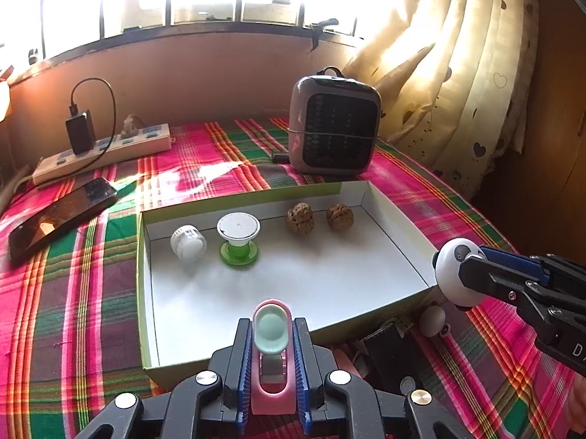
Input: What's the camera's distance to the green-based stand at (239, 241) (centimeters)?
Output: 19.9 cm
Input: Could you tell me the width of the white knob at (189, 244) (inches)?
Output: 1.0 in
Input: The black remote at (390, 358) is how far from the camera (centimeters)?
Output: 14.2 cm
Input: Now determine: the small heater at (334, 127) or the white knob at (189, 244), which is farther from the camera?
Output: the small heater
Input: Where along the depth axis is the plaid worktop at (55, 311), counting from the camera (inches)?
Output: 6.8 in
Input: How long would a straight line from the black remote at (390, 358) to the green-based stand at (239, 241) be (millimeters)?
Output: 134 mm
